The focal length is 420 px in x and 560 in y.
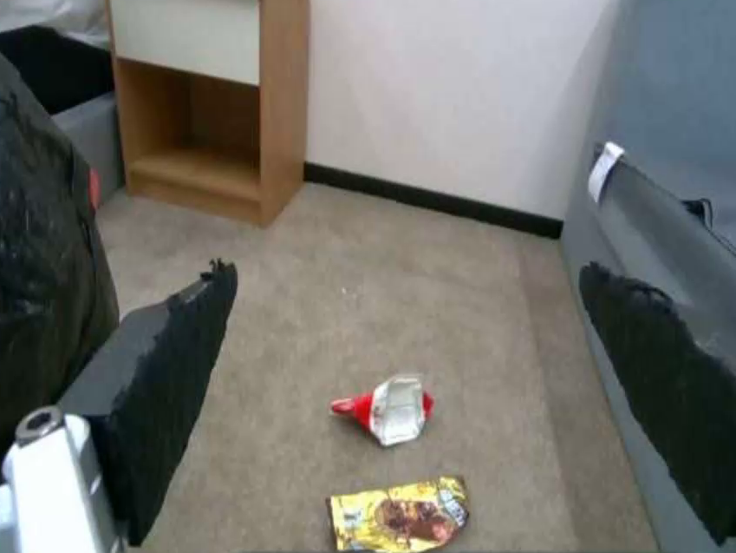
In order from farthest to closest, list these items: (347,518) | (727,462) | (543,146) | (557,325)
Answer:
1. (543,146)
2. (557,325)
3. (347,518)
4. (727,462)

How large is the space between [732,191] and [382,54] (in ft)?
2.846

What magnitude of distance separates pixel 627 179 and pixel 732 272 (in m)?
0.326

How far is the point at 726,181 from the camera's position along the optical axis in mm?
743

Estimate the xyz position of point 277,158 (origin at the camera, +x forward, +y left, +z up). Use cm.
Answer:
(114.0, 24.1, 23.7)

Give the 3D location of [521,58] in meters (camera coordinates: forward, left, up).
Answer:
(1.155, -0.422, 0.449)

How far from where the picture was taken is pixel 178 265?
941mm

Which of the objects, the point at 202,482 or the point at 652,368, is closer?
the point at 652,368

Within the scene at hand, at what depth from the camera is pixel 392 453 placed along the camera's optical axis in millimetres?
638

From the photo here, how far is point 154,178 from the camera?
113.0 centimetres

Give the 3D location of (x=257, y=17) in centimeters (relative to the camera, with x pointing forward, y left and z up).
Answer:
(93.8, 24.3, 42.8)

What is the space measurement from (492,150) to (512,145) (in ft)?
0.187

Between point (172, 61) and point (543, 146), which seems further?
point (543, 146)

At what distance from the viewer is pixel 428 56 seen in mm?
1203

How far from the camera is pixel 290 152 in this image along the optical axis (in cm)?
121.9

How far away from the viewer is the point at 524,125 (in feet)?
3.957

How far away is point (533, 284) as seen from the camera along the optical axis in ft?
3.486

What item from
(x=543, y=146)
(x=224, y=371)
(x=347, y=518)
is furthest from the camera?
(x=543, y=146)

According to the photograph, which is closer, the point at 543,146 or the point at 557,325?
the point at 557,325

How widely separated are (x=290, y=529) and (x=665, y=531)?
487mm

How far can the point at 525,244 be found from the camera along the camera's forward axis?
1227 mm

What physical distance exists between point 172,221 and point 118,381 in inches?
43.55

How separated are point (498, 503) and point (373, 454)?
18.7 centimetres
